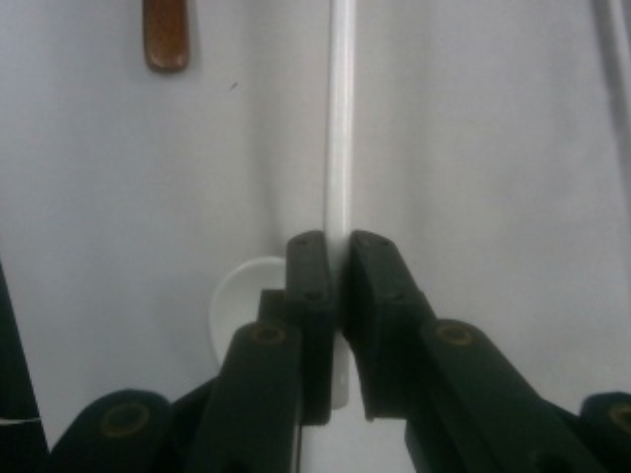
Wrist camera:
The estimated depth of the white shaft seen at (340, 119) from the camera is 0.104 m.
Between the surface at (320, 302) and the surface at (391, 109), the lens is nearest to the surface at (320, 302).
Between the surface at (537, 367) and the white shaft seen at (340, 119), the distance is 0.138 m.
